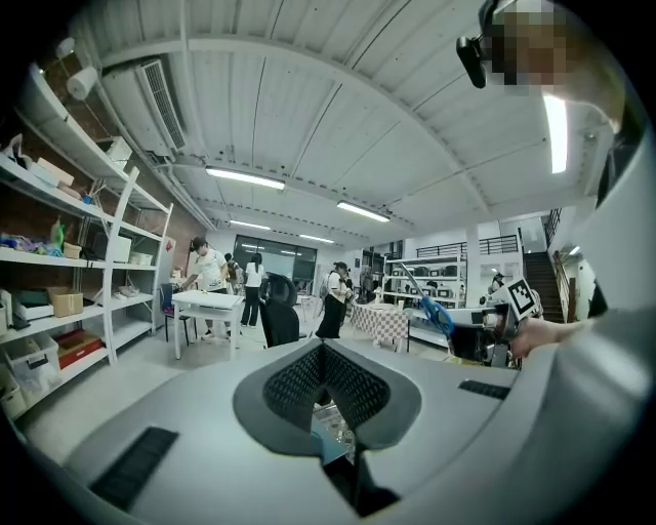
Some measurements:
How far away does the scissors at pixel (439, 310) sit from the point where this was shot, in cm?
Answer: Roughly 19.9 centimetres.
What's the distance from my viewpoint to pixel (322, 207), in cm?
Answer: Roughly 351.0 centimetres.
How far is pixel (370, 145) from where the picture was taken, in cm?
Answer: Roughly 160.2 centimetres.
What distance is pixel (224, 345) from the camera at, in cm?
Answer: Roughly 190.3 centimetres.
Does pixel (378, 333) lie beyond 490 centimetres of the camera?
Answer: No.
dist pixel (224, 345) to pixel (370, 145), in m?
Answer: Roughly 3.396 metres.
